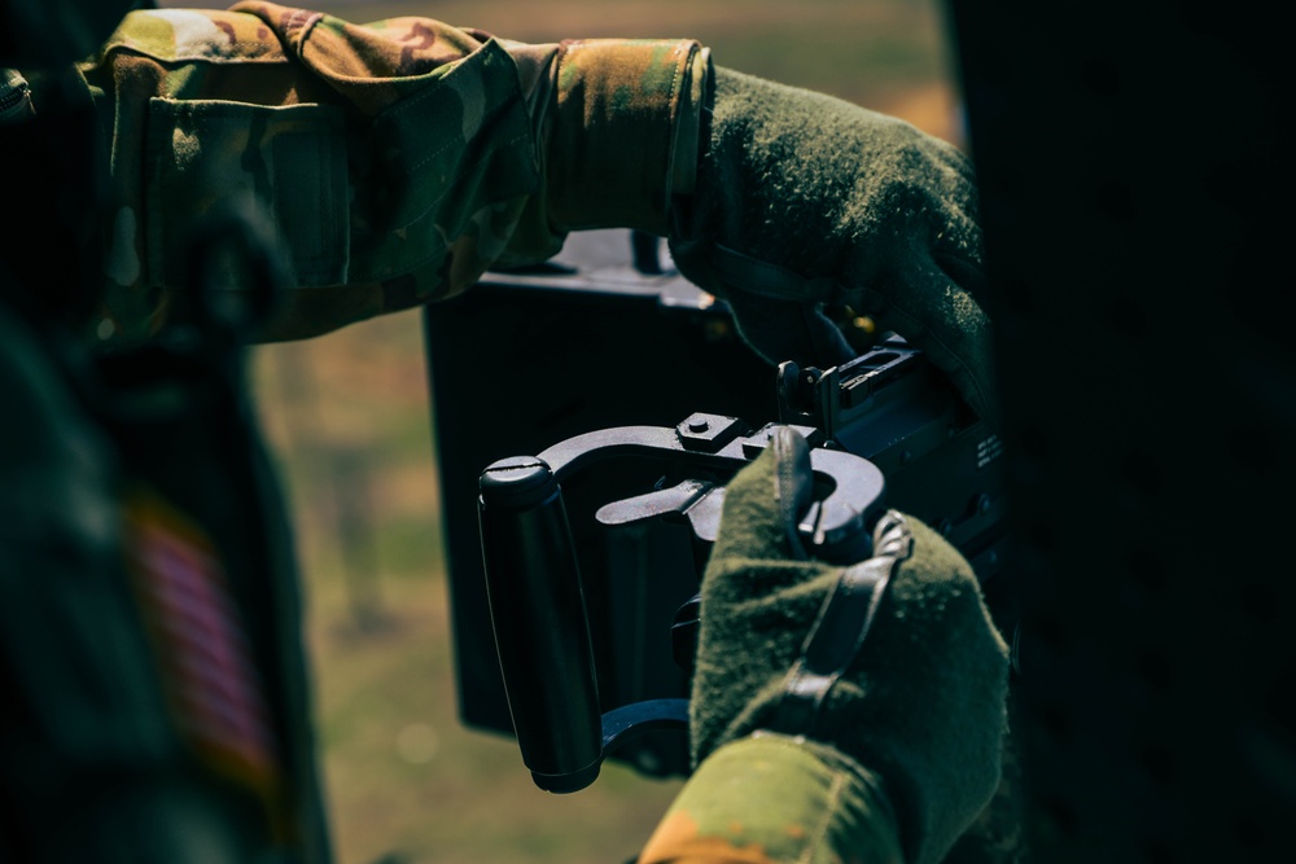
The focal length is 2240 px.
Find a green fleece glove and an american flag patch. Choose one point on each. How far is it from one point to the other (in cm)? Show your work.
Green fleece glove: at (836, 231), depth ≈ 83.0 cm
American flag patch: at (201, 645), depth ≈ 53.1 cm
Difference in the image plane ≈ 21.5 cm
Depth difference = 83.0 - 53.1 = 29.9 cm
Total distance = sqrt(difference in the image plane^2 + depth difference^2) = sqrt(21.5^2 + 29.9^2) = 36.8 cm
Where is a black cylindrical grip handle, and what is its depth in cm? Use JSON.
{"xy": [541, 623], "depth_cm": 72.5}
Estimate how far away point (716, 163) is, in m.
0.851
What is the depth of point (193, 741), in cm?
51.9
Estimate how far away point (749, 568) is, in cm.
60.6
